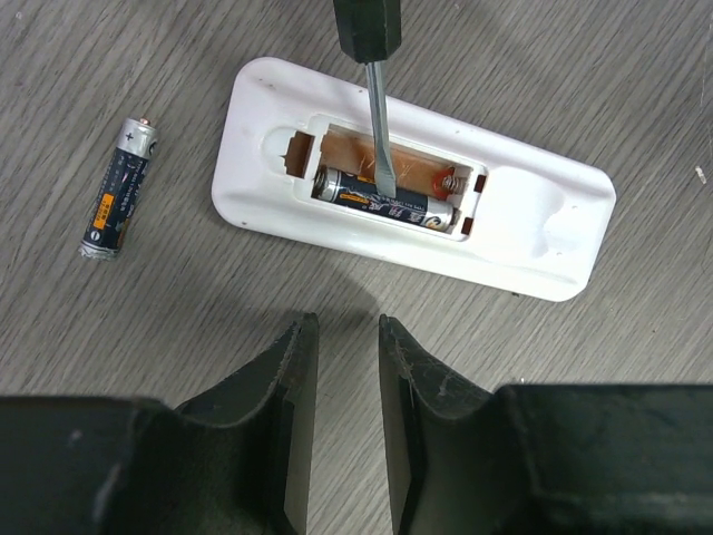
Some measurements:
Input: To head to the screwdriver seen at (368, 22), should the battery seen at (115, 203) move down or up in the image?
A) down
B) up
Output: B
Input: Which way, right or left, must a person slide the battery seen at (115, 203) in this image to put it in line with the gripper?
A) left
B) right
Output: B
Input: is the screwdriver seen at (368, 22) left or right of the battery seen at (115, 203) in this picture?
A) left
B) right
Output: B
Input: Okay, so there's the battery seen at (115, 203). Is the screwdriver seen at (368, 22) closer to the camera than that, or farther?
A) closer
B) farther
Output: A
